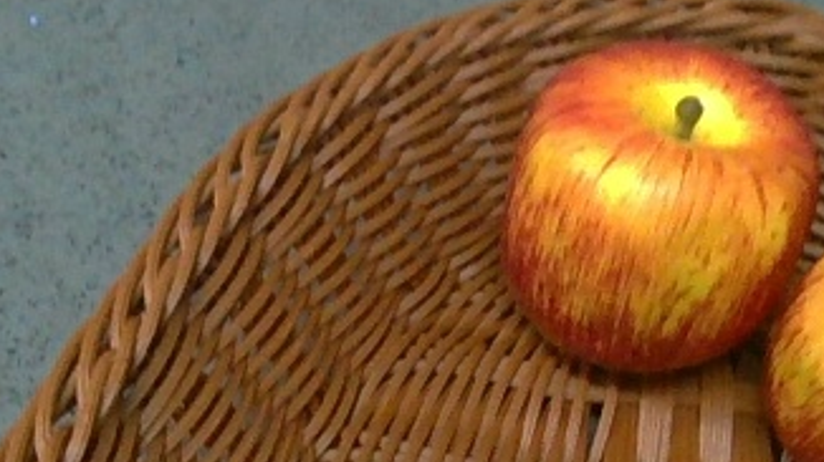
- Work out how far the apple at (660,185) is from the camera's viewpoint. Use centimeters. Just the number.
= 20.1
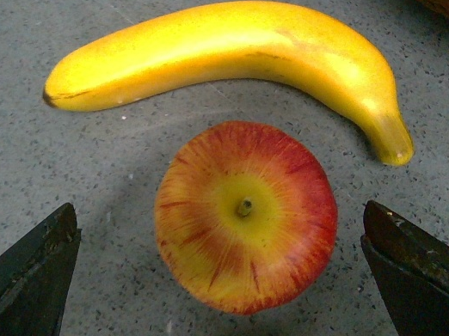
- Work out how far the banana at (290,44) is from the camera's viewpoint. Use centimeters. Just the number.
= 16.8
